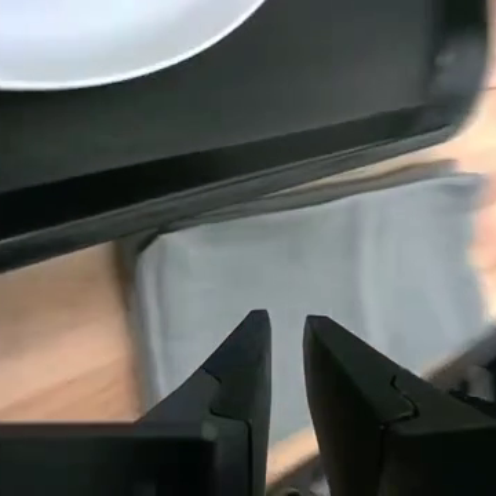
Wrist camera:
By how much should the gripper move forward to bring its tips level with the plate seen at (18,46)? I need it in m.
About 0.07 m.
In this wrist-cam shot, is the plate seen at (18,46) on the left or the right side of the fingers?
Left.
